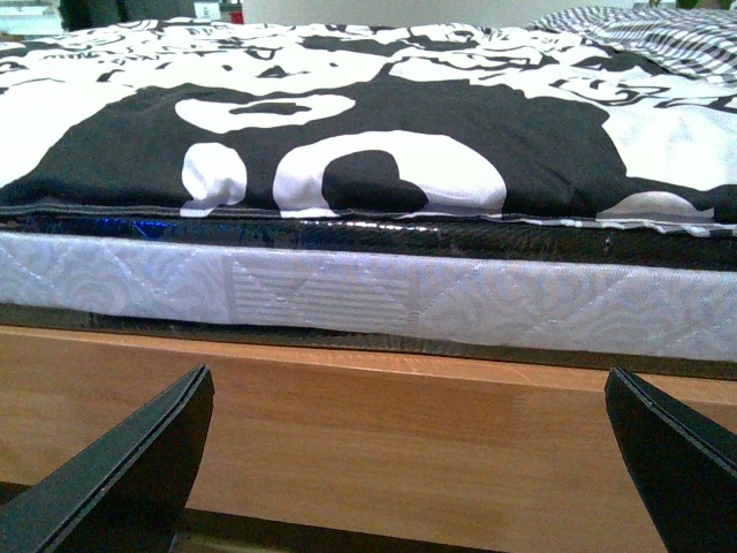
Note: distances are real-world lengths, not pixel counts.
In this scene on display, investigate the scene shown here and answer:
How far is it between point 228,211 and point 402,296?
0.103m

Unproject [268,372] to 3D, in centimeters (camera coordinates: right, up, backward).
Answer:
(-5.7, -5.2, -26.3)

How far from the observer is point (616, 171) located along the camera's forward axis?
226 millimetres

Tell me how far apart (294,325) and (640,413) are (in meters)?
0.204

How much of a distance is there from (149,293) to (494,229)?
19.8cm

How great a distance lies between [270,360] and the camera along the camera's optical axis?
0.260m

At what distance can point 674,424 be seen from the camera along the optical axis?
0.078 m

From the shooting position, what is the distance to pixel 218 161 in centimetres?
24.6

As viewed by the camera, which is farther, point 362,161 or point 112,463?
point 362,161

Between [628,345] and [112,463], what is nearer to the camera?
[112,463]

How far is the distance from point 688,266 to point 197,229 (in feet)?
0.828

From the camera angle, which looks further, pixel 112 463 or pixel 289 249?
pixel 289 249

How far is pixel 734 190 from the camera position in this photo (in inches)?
8.49

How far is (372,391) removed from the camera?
262 millimetres

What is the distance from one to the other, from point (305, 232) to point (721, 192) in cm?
20.2

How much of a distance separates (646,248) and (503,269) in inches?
2.73

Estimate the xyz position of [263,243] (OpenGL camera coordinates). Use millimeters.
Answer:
(-57, 20, -246)

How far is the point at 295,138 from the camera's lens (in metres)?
0.258

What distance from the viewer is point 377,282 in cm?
24.8

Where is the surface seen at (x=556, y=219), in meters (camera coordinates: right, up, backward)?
(0.093, 0.031, -0.226)

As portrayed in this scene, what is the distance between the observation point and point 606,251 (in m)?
0.227
